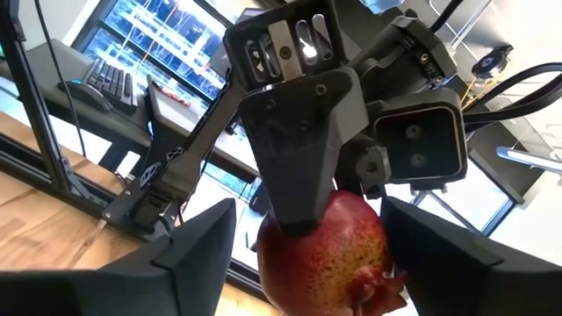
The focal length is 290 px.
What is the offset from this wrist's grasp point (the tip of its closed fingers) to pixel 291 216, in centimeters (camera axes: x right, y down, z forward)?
(-0.9, -0.1, -2.3)

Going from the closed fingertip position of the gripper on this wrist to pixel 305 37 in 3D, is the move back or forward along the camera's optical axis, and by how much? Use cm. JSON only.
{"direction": "forward", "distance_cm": 3.0}

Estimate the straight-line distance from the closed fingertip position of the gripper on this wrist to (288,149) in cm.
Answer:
2.4

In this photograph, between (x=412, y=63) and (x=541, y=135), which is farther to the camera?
(x=541, y=135)

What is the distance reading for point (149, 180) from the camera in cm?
50.6

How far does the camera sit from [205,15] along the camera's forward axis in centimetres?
313.7

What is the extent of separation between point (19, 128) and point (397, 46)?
71.5cm

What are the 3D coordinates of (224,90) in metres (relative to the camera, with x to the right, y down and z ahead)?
(-0.111, -0.119, 0.508)

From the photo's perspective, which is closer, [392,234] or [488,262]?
[488,262]

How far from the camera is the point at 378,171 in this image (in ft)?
0.530

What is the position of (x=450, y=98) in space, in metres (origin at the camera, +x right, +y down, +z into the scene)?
(0.088, -0.032, 0.151)

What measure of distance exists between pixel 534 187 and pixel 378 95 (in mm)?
5608

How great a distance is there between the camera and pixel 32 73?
445mm

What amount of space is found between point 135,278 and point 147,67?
363.0 cm

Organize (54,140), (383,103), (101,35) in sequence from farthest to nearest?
(101,35), (54,140), (383,103)

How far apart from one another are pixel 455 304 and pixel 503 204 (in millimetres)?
5500

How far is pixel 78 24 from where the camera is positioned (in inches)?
110.53

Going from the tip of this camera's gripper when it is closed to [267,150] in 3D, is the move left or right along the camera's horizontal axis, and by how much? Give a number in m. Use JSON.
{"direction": "left", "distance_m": 0.018}

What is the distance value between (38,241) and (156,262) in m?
0.470

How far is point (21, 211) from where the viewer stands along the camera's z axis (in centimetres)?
41.7

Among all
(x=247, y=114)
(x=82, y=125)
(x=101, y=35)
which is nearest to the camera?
(x=247, y=114)

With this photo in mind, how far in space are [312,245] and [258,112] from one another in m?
0.072

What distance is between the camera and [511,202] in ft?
14.393

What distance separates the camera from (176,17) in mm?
3099

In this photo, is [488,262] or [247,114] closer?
[488,262]

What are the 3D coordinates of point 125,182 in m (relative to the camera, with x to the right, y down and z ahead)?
(-0.375, 0.057, 0.656)

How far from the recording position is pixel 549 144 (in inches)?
144.34
